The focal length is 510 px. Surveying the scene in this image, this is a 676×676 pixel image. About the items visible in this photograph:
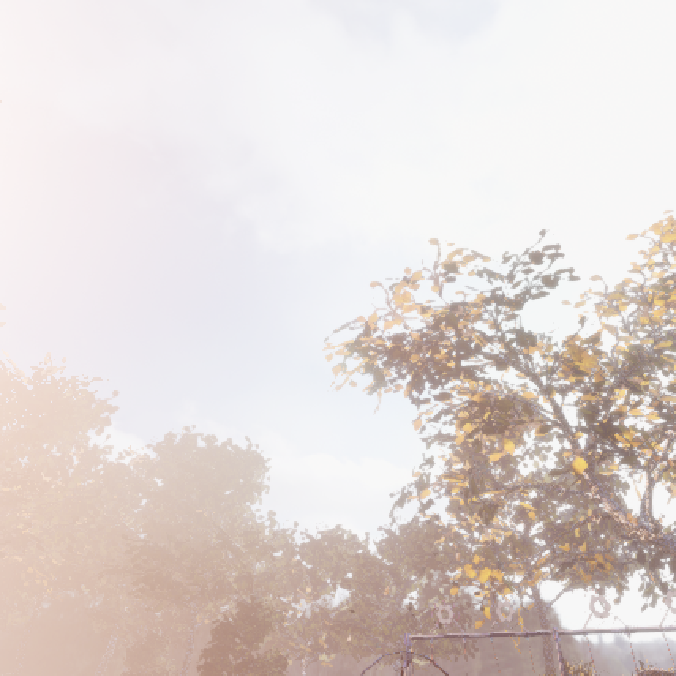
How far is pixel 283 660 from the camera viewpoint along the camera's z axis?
42392mm

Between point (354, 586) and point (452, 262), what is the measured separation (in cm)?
4223

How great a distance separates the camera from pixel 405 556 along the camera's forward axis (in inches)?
2239

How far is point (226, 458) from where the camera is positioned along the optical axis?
201 ft

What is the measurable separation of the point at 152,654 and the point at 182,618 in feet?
56.4

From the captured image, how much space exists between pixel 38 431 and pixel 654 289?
2646 inches

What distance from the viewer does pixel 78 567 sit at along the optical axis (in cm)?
7142

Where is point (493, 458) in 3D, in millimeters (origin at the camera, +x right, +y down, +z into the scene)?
(10200, 7660, 33597)

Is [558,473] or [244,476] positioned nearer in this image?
[558,473]

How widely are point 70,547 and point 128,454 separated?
17.4 m

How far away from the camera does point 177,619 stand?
74.3 metres

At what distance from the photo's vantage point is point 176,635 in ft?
243

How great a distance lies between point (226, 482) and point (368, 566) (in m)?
18.9

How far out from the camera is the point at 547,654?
5043 cm

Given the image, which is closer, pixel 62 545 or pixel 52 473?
pixel 62 545

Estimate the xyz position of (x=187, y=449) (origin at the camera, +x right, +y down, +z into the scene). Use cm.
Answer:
(-2310, 1662, 8047)

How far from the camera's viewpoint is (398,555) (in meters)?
56.5

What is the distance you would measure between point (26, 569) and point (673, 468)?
7460 centimetres

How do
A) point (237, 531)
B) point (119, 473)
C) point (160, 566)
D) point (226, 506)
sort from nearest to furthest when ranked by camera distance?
1. point (160, 566)
2. point (226, 506)
3. point (237, 531)
4. point (119, 473)

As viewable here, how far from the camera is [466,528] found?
53081 mm

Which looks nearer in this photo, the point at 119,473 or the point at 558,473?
the point at 558,473

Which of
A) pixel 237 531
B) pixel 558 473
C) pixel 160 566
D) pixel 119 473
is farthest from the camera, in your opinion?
pixel 119 473

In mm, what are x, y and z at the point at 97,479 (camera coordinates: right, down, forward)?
(-35583, 20409, 78174)
